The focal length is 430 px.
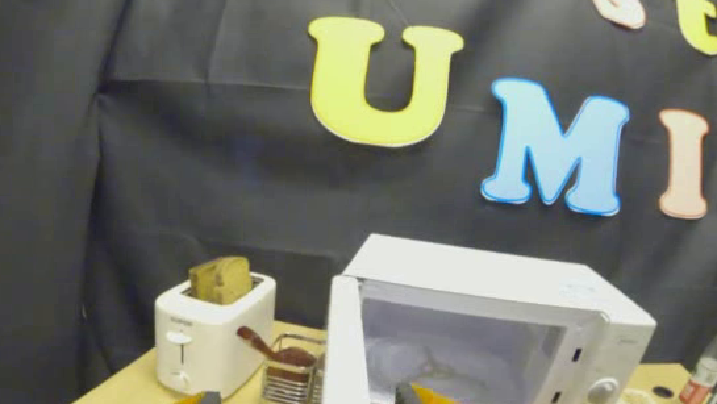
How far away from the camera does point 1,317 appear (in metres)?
0.60

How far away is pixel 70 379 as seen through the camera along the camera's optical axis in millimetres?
781

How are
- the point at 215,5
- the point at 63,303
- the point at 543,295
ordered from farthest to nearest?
the point at 215,5
the point at 63,303
the point at 543,295

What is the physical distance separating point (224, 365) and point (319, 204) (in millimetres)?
486

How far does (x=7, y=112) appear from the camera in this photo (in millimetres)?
597

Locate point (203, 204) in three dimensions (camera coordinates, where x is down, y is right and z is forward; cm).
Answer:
(0.5, -36.0, 93.2)

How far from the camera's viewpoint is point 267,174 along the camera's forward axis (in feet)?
3.06

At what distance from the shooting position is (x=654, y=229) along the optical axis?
3.000 ft

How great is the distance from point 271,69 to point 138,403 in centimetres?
82.7

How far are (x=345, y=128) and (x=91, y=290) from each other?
0.80m

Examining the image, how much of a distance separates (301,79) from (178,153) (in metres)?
0.35

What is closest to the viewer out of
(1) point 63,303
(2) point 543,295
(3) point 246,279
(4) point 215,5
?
(2) point 543,295

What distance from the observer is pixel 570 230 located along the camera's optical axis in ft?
3.10

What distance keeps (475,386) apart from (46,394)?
0.95 m

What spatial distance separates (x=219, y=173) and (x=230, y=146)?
0.247ft

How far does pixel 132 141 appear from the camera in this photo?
2.944 feet

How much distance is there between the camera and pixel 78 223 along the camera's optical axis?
82.8cm

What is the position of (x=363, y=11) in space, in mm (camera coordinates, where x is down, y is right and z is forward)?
(-529, 26, 934)

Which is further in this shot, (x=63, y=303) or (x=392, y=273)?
(x=63, y=303)

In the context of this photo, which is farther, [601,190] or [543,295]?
[601,190]

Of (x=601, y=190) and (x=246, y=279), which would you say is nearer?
(x=246, y=279)

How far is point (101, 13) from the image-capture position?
0.79 metres

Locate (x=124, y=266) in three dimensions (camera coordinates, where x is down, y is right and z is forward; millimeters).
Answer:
(183, -587, 930)
